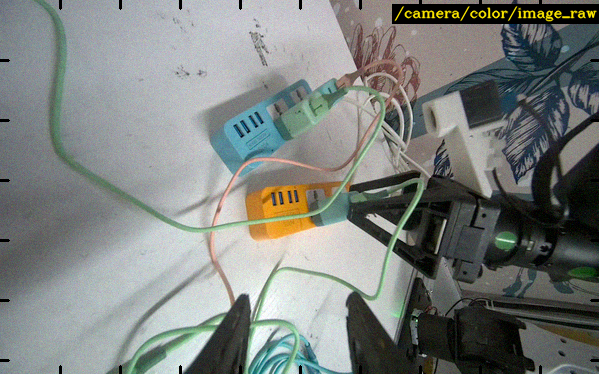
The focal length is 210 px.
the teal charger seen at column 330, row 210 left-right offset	right 3 centimetres
